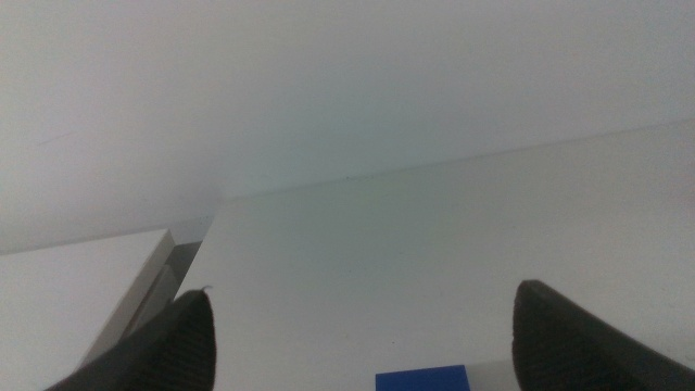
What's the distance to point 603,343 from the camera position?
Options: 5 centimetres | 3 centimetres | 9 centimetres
9 centimetres

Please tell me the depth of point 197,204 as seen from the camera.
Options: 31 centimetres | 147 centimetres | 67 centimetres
67 centimetres

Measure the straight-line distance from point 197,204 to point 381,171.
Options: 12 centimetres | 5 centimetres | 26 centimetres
26 centimetres

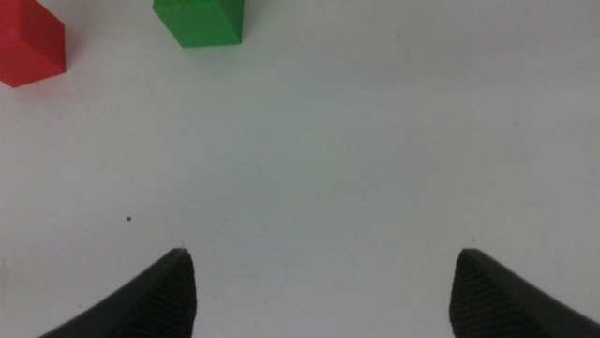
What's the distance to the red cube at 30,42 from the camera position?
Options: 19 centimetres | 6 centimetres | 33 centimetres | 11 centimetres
33 centimetres

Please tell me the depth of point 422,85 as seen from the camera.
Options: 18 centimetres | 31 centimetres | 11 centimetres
31 centimetres

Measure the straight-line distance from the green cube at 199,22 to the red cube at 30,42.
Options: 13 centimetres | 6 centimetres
13 centimetres

